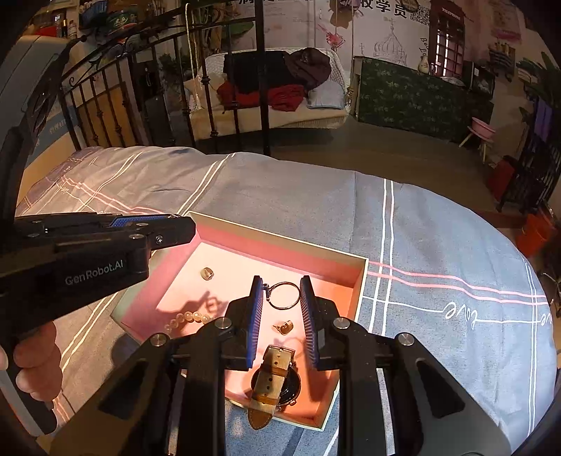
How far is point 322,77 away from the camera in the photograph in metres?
1.28

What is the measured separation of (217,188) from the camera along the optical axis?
0.35 metres

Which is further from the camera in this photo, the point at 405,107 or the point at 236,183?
the point at 405,107

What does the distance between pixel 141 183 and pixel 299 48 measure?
5.794 feet

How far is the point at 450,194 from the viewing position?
1.16 metres

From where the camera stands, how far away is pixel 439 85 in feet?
4.82

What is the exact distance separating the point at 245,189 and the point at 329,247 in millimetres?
168

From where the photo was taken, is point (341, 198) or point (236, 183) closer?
point (341, 198)

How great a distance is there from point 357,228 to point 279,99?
124.1 centimetres

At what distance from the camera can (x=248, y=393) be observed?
0.14m

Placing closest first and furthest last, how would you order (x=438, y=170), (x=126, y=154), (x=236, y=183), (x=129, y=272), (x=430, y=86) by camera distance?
(x=129, y=272) < (x=236, y=183) < (x=126, y=154) < (x=438, y=170) < (x=430, y=86)

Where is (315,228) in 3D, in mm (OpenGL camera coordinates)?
(47, -2, -278)

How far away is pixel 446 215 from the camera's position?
10.79 inches

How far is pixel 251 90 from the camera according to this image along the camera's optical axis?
4.027ft

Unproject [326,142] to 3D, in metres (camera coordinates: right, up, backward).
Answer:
(0.381, 0.679, -1.637)

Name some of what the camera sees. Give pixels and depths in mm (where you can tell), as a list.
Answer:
- thin polished metal ring [285, 295]
- watch [272, 381]: 109 mm

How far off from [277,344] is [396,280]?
147 millimetres

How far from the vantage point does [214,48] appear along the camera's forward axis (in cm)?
145.4
